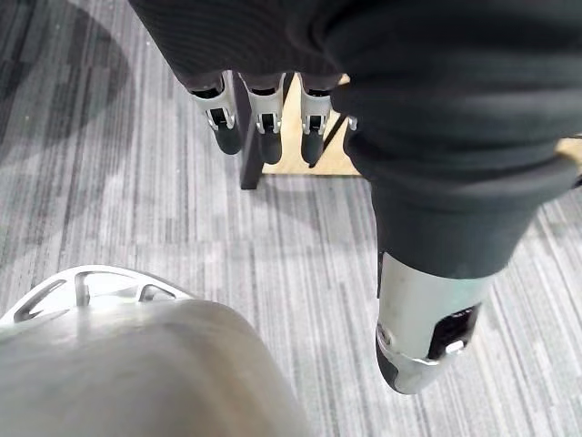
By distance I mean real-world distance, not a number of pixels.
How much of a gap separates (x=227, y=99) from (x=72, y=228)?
46.5 centimetres

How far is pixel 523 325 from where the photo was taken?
56.4cm

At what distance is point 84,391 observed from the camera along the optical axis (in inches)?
4.71

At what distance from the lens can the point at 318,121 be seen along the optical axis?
161 millimetres

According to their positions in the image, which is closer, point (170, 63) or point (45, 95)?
point (170, 63)

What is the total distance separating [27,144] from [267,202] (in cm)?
42.9

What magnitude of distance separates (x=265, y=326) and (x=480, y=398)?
413 millimetres

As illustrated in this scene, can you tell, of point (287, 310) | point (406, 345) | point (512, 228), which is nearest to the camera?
point (512, 228)

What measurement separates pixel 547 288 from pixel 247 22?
0.805m

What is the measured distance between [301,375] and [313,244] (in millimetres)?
223

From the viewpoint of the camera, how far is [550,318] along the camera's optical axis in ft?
1.915

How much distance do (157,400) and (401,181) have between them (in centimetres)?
13.6

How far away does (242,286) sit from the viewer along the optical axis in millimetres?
473

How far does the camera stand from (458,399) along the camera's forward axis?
0.488 metres

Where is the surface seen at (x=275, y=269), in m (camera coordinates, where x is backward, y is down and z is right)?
(-0.494, 0.076, -0.042)

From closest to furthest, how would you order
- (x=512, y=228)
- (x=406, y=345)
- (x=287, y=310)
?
(x=512, y=228) < (x=406, y=345) < (x=287, y=310)

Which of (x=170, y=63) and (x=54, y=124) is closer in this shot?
(x=170, y=63)

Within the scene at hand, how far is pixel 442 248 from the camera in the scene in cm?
6.2

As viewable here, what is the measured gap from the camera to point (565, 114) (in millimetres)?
44

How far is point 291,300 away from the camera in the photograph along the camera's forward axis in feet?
1.580

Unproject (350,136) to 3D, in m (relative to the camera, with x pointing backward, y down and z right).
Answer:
(-0.074, -0.025, 0.014)

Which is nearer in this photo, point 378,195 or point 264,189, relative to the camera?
point 378,195

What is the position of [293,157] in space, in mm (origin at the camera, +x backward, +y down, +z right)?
(-500, -127, -11)
